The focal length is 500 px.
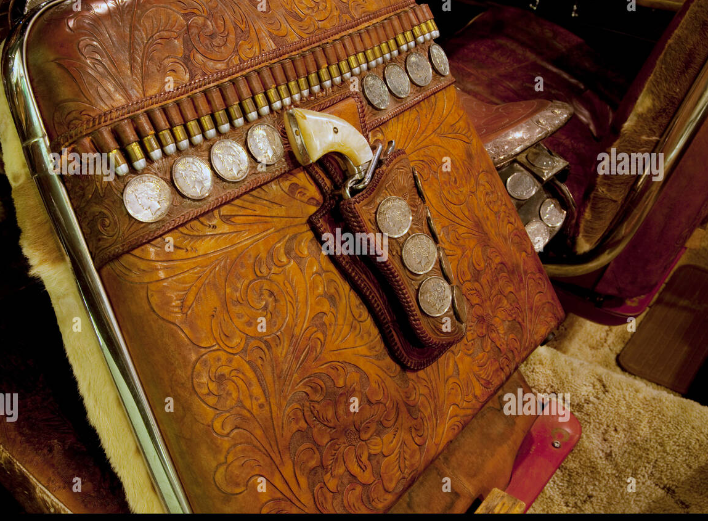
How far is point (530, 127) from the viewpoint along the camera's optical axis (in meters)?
0.85

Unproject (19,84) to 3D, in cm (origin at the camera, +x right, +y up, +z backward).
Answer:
(-31, 16, -47)

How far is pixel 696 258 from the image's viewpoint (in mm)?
1722

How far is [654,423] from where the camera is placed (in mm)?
1138

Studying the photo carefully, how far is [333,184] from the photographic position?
0.61 metres

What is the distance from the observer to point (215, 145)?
0.53 metres

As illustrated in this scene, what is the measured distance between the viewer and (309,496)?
55 cm

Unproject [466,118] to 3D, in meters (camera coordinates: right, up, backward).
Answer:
(0.17, 0.22, -0.77)

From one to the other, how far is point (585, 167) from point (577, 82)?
382 millimetres

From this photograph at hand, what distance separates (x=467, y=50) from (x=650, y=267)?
836 mm

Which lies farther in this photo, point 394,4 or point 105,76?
point 394,4

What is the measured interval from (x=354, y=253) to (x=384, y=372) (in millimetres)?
153

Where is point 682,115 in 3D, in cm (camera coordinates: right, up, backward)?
(54, 24, -84)

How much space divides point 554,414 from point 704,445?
1.44 ft

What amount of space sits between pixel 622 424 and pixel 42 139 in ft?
4.06

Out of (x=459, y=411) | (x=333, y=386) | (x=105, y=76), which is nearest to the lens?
(x=105, y=76)

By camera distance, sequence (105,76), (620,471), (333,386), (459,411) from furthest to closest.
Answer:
(620,471) → (459,411) → (333,386) → (105,76)

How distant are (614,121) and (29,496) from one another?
3.67 ft

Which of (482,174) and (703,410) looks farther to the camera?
(703,410)

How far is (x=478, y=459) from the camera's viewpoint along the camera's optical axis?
789mm

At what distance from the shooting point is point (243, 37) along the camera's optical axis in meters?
0.56

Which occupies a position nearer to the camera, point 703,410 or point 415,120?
point 415,120

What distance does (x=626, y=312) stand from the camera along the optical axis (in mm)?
1194
